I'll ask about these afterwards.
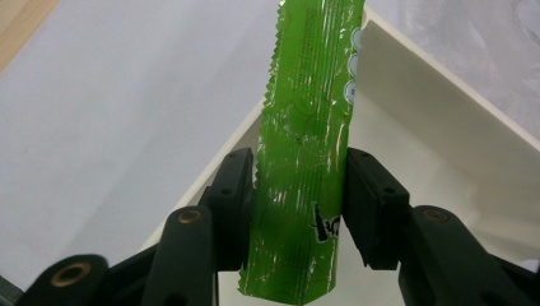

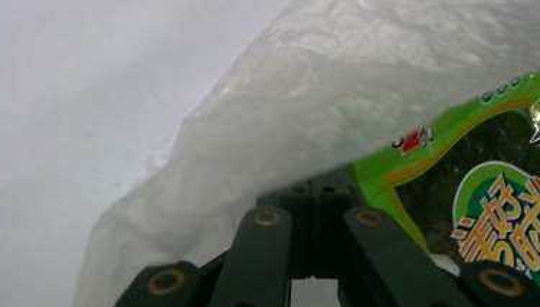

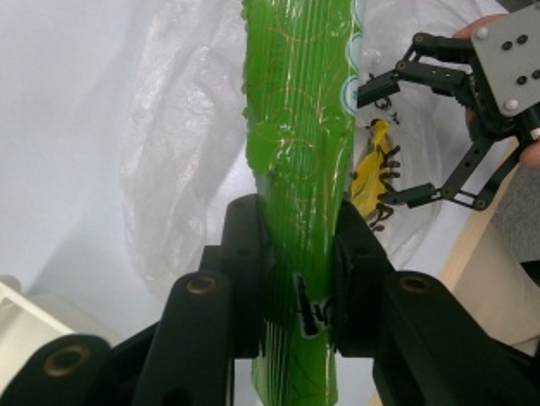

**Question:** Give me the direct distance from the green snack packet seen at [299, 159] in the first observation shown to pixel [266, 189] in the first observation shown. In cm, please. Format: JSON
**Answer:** {"answer_cm": 1.5}

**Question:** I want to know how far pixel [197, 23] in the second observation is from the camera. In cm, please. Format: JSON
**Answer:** {"answer_cm": 11.6}

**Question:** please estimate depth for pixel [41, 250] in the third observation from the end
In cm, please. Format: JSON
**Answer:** {"answer_cm": 22.7}

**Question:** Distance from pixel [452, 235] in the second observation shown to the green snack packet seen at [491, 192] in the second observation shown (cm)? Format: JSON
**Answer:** {"answer_cm": 2.5}

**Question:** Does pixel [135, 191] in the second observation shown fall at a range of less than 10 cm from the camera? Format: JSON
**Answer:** {"answer": true}

